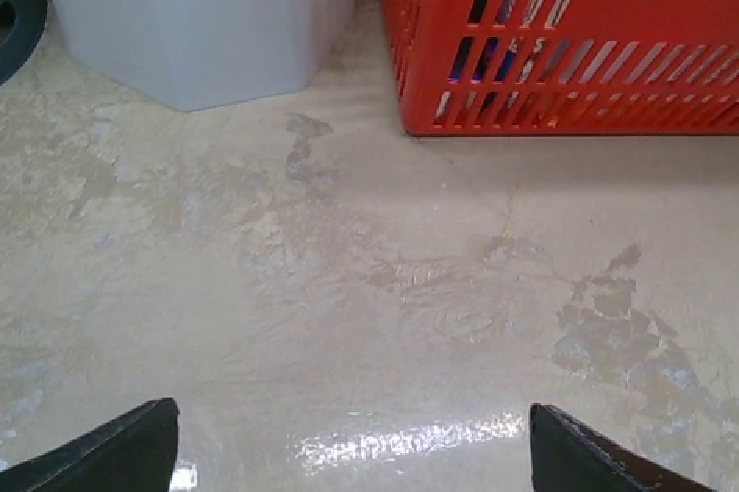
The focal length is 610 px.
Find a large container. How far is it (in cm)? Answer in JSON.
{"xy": [203, 21], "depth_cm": 35.5}
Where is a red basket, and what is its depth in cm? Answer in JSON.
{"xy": [525, 35], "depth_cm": 33.5}
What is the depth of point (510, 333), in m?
0.396
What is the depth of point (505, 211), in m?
0.429
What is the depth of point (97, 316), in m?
0.353
